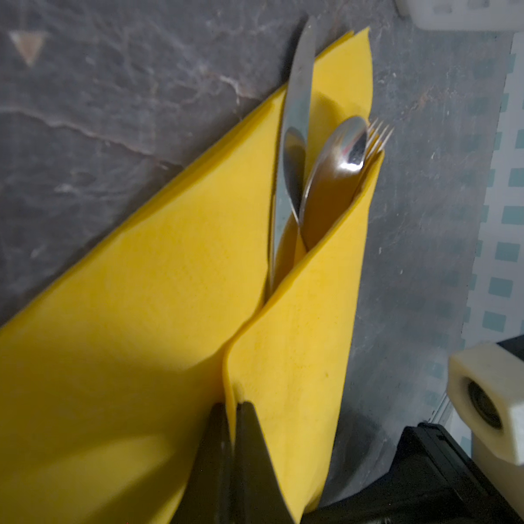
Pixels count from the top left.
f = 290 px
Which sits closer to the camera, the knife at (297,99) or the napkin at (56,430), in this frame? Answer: It looks like the napkin is nearer.
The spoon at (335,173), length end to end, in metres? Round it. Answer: 0.05 metres.
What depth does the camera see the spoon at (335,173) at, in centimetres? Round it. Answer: Close to 11 centimetres.
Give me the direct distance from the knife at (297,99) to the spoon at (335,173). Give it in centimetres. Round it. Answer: Around 3 centimetres.
